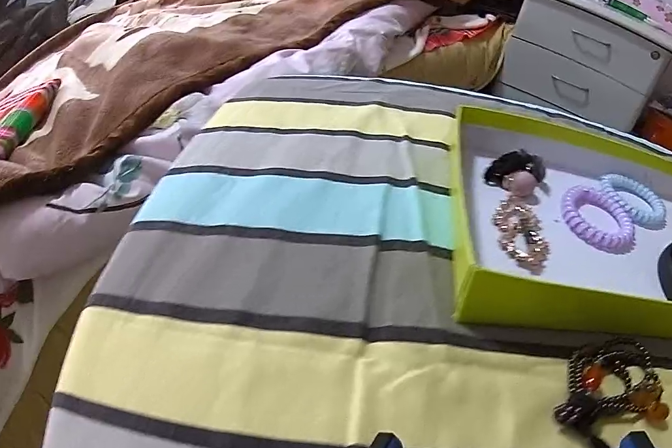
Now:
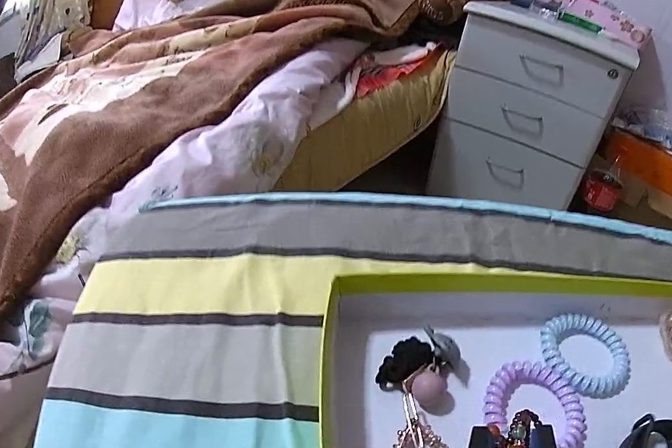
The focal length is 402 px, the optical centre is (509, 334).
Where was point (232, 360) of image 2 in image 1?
[364, 155]
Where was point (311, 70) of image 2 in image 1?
[390, 19]
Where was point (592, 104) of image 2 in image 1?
[634, 81]
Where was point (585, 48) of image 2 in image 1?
[632, 30]
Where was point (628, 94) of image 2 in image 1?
[667, 79]
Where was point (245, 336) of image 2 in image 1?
[376, 144]
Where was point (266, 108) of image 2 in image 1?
[354, 40]
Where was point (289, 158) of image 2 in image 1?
hidden
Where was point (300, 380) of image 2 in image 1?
[423, 169]
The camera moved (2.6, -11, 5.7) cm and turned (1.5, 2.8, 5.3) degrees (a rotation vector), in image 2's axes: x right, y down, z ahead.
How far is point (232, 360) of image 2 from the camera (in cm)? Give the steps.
Same point in image 1: (364, 155)
Lens distortion: too large to triangulate
Estimated depth ≈ 16.3 cm
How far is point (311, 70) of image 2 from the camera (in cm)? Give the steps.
Same point in image 1: (390, 19)
Lens distortion: too large to triangulate
Estimated depth ≈ 48.8 cm
